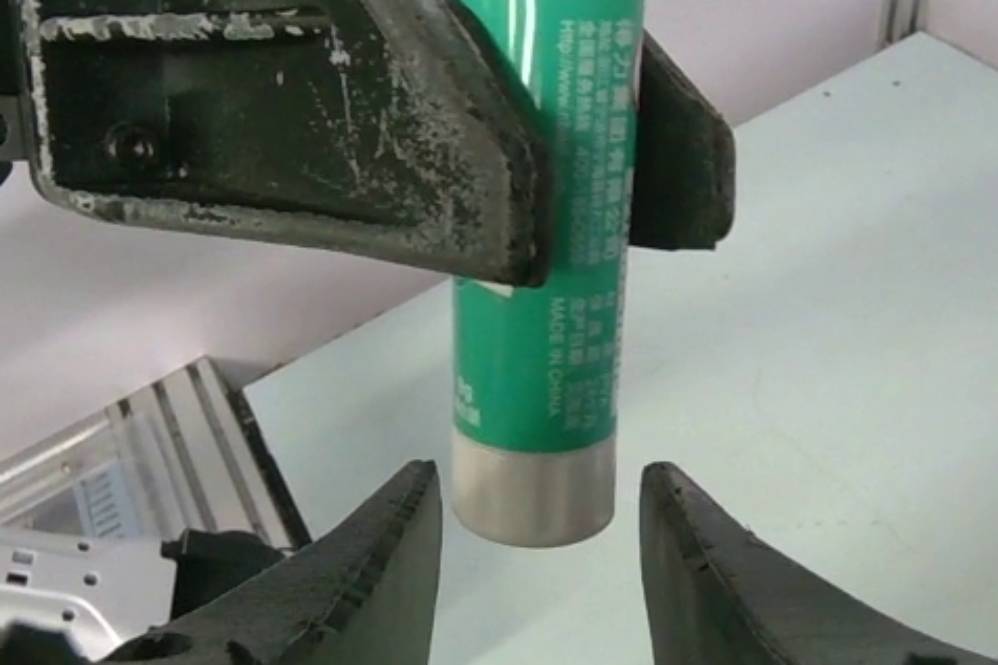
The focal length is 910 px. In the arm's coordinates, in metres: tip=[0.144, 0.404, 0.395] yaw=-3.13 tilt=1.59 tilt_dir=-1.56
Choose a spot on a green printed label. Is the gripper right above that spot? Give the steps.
Green printed label: pixel (535, 338)
Spot straight below the gripper: (536, 483)
Error right in the image ≈ 0.012 m
Error up in the image ≈ -0.020 m, after correcting for the viewing angle (in raw pixels, the point is above the landing spot)
Image right, in the arm's axes = (cos(yaw), sin(yaw)) = (cos(-3.13), sin(-3.13)) = (-1.000, -0.012)
Image up, in the arm's axes = (-sin(yaw), cos(yaw)) = (0.012, -1.000)
Move = error right × image right + error up × image up = 0.012 × (-1.000, -0.012) + (-0.020) × (0.012, -1.000) = (-0.012, 0.020) m
Target = tip + move = (0.144, 0.404) + (-0.012, 0.020) = (0.132, 0.424) m
Length of the move = √((-0.012)² + 0.020²) = 0.023 m
Lined up (within 0.02 m)? 0.023 ≥ 0.02, so no
